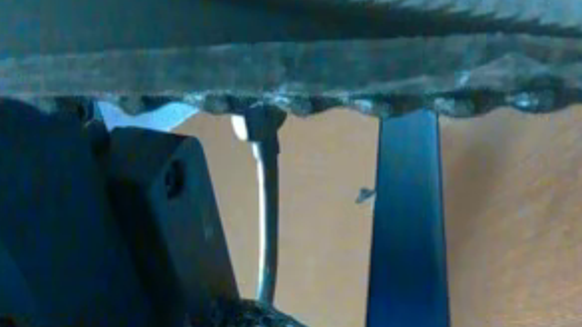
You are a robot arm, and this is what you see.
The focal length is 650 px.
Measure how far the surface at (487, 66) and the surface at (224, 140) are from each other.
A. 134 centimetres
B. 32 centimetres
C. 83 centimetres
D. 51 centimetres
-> C. 83 centimetres
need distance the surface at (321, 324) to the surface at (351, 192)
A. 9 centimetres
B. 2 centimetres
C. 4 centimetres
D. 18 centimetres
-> D. 18 centimetres
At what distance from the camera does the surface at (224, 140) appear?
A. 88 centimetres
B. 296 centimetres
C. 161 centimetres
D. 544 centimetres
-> A. 88 centimetres
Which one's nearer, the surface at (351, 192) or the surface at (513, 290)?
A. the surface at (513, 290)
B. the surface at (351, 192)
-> A. the surface at (513, 290)
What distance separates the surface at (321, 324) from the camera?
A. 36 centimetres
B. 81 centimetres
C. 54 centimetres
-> B. 81 centimetres
